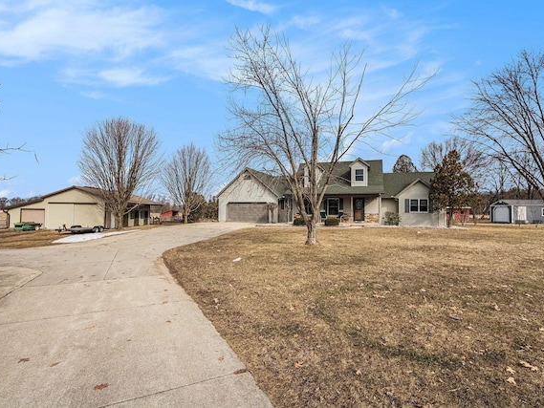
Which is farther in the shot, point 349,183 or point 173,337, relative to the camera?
point 349,183

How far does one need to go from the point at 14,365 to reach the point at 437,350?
4.44m

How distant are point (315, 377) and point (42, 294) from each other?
5.77 metres

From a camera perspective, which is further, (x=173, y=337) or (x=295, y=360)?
(x=173, y=337)

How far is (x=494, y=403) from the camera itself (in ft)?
8.06

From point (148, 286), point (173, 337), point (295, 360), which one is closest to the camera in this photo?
point (295, 360)

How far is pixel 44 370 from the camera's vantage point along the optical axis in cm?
319

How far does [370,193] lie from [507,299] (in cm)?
2153

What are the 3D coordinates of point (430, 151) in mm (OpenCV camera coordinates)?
(23804, -7867, 46676)

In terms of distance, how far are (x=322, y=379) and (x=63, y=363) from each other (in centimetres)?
267

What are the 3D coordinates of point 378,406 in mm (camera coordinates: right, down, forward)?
(849, 1618, 2496)

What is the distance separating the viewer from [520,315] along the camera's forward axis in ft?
13.7

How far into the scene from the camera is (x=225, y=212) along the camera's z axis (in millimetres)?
31179

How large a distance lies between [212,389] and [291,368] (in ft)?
2.68

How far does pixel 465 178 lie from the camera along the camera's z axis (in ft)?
76.1

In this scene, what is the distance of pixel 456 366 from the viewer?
119 inches

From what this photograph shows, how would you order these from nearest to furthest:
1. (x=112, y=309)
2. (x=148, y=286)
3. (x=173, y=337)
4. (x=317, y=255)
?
(x=173, y=337), (x=112, y=309), (x=148, y=286), (x=317, y=255)

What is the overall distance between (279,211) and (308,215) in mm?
17737

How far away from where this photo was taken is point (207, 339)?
13.0 ft

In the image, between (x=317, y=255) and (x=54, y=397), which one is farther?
(x=317, y=255)

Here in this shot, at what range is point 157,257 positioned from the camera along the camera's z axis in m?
10.7

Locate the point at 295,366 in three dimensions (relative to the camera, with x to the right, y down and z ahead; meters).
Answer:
(0.25, 1.67, 3.23)

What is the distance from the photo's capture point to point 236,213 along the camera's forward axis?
1212 inches
